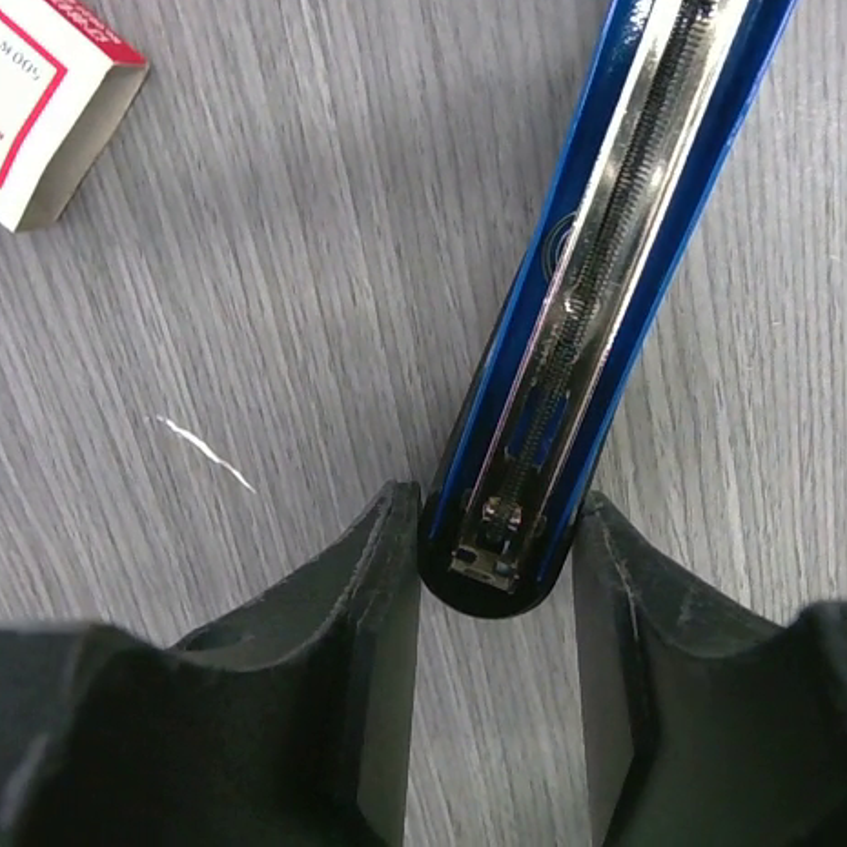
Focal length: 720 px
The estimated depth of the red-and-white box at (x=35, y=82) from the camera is 0.122 m.
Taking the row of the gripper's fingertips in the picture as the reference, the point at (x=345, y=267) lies above it.
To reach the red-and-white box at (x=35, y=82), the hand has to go left.
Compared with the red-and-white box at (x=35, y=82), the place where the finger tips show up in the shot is lower.
